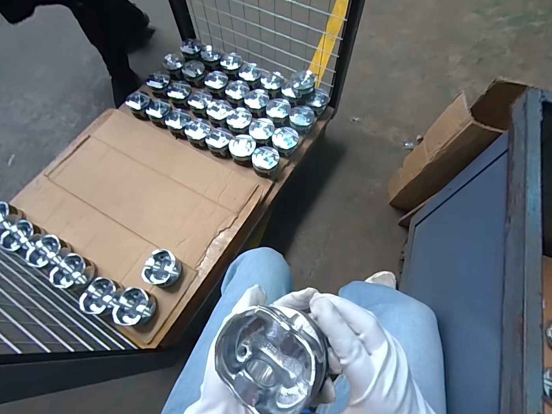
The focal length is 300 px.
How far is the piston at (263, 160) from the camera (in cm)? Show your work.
Edge pixels: (266, 146), (266, 177)
Real span ~ 10.0 cm
Apparent span = 177 - 146 = 31 px
Distance = focal length * real span / apparent span = 300 * 10.0 / 31 = 96.8 cm
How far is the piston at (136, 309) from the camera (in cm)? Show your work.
Edge pixels: (112, 308), (156, 308)
Real span ~ 10.7 cm
Apparent span = 156 - 112 = 44 px
Distance = focal length * real span / apparent span = 300 * 10.7 / 44 = 73.0 cm
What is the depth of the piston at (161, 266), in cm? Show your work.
Edge pixels: (170, 251), (155, 286)
Real span ~ 9.7 cm
Apparent span = sqrt((170 - 155)**2 + (286 - 251)**2) = 38 px
Distance = focal length * real span / apparent span = 300 * 9.7 / 38 = 76.6 cm
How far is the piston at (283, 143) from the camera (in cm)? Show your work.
Edge pixels: (285, 126), (285, 156)
Real span ~ 9.8 cm
Apparent span = 156 - 126 = 30 px
Distance = focal length * real span / apparent span = 300 * 9.8 / 30 = 98.0 cm
